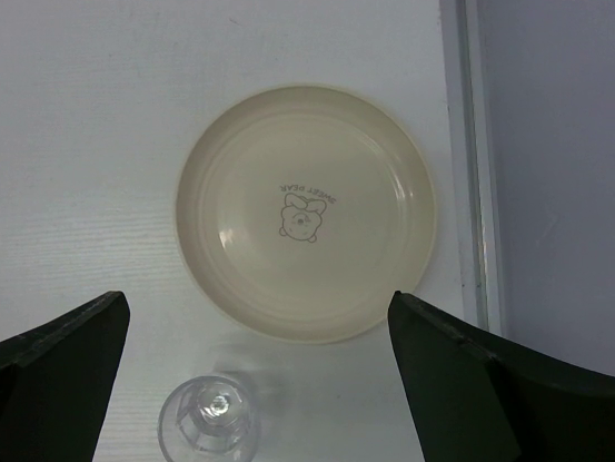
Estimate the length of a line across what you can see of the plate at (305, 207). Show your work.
True size ≈ 19.8 cm
Edges: (215, 304), (396, 123)
Apparent size = √((396 - 215)² + (304 - 123)²) = 256 px
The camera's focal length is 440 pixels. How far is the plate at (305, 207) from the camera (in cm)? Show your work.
Depth = focal length · true size / apparent size = 440 · 19.8 / 256 = 34.0 cm
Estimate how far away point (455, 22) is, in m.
0.379
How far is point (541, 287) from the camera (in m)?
0.341
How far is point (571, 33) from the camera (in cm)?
30.8
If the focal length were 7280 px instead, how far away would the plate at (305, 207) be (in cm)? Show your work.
Depth = focal length · true size / apparent size = 7280 · 19.8 / 256 = 563.1 cm
